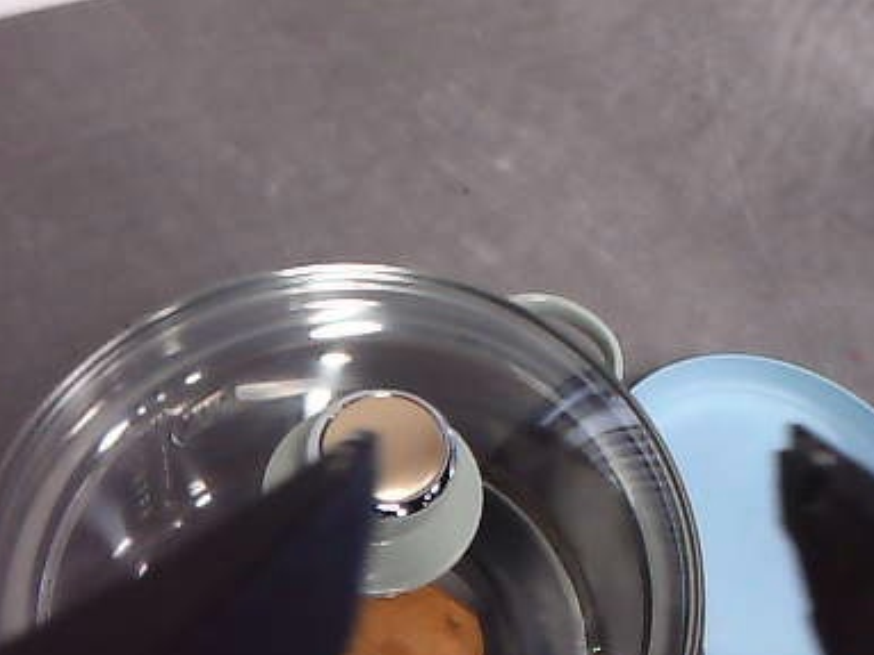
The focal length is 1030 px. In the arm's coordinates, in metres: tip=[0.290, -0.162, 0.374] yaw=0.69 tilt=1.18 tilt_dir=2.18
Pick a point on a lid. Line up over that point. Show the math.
Lid: pixel (176, 437)
Where the gripper would land: below the image
Offset right in the image ≈ -0.113 m
Offset up in the image ≈ 0.163 m
Image right, in the arm's axes = (cos(yaw), sin(yaw)) = (cos(0.69), sin(0.69)) = (0.771, 0.637)
Image up, in the arm's axes = (-sin(yaw), cos(yaw)) = (-0.637, 0.771)
Move = offset right · image right + offset up · image up = -0.113 · (0.771, 0.637) + 0.163 · (-0.637, 0.771) = (-0.191, 0.054) m
Target = tip + move = (0.290, -0.162) + (-0.191, 0.054) = (0.099, -0.108) m
Distance to move = √((-0.191)² + 0.054²) = 0.198 m
Already lined up (within 0.02 m)? 0.198 ≥ 0.02, so no
